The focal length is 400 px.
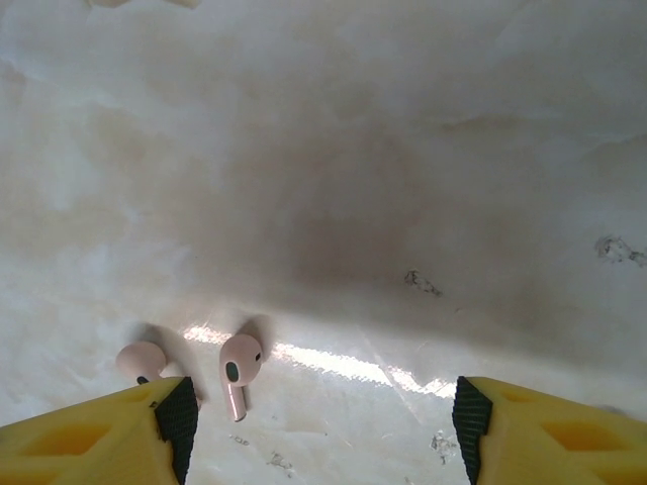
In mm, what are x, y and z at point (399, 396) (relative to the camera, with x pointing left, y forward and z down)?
(-24, 125, 47)

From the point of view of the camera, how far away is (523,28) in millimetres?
101

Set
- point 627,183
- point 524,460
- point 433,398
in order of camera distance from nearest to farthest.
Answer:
1. point 524,460
2. point 627,183
3. point 433,398

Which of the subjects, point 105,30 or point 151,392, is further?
point 105,30

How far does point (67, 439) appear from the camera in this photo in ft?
0.230

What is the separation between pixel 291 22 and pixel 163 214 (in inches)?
2.78

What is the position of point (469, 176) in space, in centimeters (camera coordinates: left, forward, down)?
(-4.0, 11.0, -2.0)

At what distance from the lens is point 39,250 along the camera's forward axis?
14.1 cm

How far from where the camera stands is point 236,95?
118 millimetres

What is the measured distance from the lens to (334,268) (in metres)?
0.122

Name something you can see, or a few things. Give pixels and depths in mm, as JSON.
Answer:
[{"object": "table", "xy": [404, 152], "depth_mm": 112}]

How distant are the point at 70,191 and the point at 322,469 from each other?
129 mm

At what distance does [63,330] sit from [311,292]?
9.7 cm

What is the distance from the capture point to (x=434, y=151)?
0.110m

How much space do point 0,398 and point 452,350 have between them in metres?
0.175

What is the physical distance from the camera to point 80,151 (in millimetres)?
131

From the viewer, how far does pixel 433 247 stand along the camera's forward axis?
0.115m

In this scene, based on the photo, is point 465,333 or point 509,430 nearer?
point 509,430
